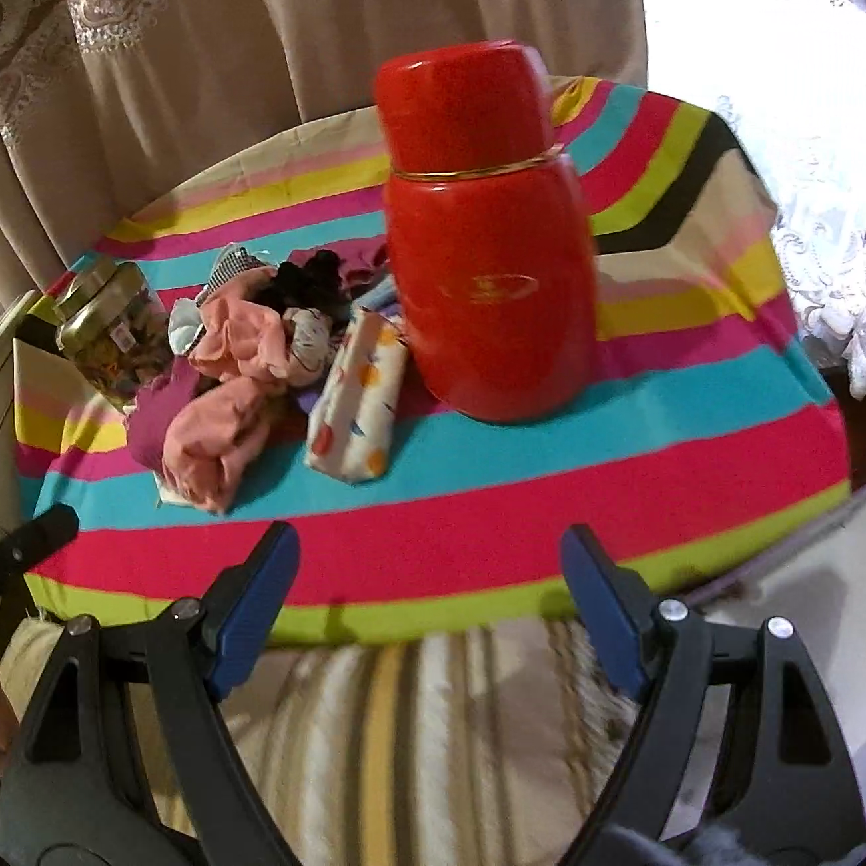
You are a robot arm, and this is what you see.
I need the width of the white patterned pouch near (359,407). Round it.
Around 5 cm.
how long the white patterned pouch near (359,407) is? Round it.
Around 12 cm.
I'm trying to figure out if the gold-lidded jar near (112,327) or the tall red flask near (485,254) is closer to the camera. Which?
The tall red flask.
Hey, which is nearer the camera, the striped cushion near (399,733) or the white patterned pouch near (359,407)?
The striped cushion.
